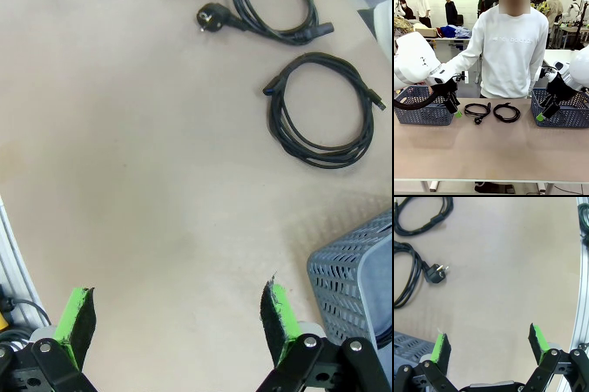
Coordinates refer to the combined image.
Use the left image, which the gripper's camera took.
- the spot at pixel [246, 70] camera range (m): 0.381
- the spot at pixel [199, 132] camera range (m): 0.365
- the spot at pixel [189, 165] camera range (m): 0.359
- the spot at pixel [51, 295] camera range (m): 0.327
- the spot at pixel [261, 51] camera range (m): 0.387
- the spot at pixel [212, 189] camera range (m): 0.359
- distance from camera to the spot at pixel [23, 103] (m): 0.346
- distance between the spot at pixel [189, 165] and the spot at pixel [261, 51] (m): 0.189
